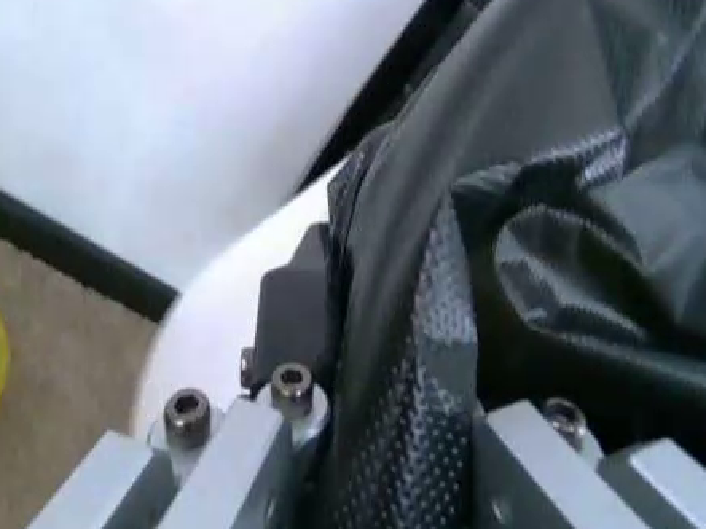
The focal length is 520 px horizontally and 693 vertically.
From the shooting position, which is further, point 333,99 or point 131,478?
point 333,99

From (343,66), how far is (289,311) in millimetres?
335

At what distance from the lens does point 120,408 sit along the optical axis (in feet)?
1.71

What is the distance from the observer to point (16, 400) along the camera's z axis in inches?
17.89

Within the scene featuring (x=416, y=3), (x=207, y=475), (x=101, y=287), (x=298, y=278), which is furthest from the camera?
(x=101, y=287)

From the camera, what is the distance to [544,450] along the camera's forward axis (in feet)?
0.26

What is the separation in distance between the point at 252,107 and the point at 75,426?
296 mm

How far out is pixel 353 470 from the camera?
0.09m

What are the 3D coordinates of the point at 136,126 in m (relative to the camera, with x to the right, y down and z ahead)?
(-0.193, -0.092, 0.438)

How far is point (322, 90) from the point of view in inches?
16.98

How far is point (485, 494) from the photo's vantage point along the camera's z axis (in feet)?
0.29

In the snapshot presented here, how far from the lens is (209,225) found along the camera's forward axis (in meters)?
0.51

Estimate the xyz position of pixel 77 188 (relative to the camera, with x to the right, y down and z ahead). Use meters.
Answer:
(-0.268, -0.055, 0.472)

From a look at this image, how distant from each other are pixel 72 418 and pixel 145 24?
29.9 centimetres

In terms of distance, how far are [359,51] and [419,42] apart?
0.05 meters

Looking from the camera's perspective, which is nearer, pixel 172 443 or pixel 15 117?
pixel 172 443

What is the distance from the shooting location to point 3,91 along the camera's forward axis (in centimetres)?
40.6

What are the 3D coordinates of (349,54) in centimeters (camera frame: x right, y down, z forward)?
(-0.4, -12.6, 41.5)

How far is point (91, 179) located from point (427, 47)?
320 millimetres

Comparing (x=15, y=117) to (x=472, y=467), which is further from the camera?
(x=15, y=117)

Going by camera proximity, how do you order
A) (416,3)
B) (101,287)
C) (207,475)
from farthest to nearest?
(101,287), (416,3), (207,475)

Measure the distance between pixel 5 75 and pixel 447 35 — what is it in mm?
357

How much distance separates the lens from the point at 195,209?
1.637 ft
